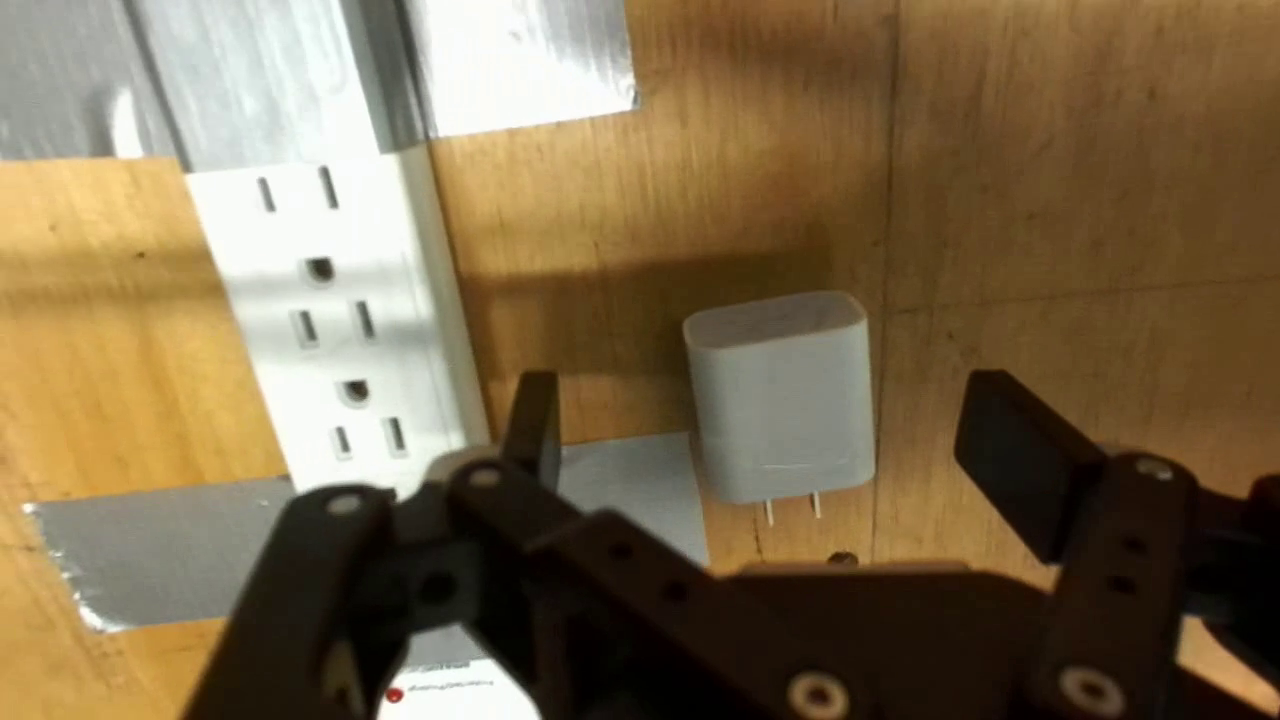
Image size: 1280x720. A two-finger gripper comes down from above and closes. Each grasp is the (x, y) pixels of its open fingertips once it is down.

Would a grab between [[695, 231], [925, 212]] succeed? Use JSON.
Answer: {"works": false, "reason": "misses"}

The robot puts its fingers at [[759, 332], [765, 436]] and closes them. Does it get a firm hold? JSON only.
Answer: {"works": false, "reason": "too_narrow"}

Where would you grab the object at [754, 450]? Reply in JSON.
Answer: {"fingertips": [[649, 403], [894, 363]]}

